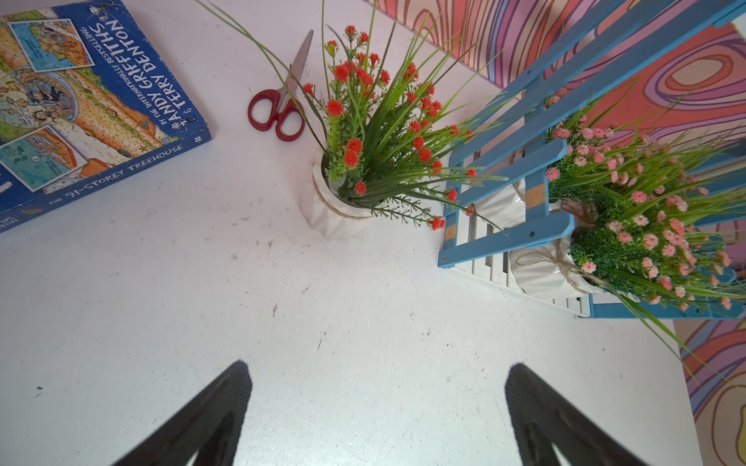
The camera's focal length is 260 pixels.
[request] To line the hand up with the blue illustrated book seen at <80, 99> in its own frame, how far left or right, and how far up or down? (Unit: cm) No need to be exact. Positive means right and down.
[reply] -25, -8
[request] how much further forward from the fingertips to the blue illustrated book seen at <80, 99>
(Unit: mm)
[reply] 180
